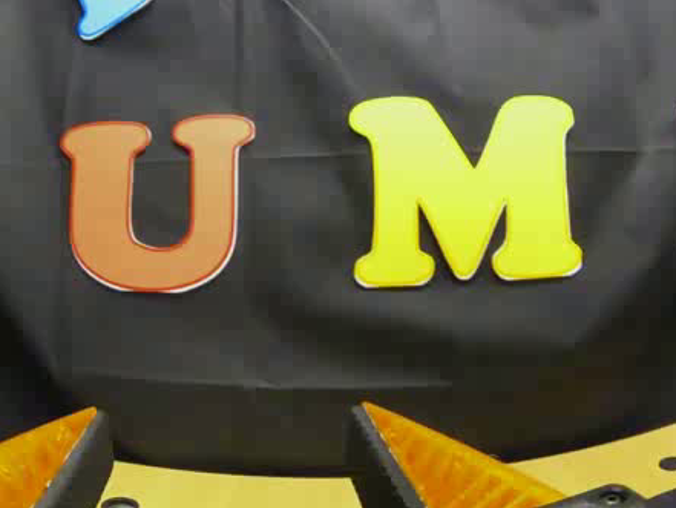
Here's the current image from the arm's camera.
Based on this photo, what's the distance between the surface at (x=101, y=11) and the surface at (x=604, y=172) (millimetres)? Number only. 914
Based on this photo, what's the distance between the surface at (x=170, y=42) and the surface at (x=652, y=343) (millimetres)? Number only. 1025
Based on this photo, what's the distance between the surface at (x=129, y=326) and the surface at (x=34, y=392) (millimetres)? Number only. 248
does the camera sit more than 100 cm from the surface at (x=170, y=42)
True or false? false
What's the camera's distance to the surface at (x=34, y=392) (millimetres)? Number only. 693
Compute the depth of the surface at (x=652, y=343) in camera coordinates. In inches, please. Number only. 29.4
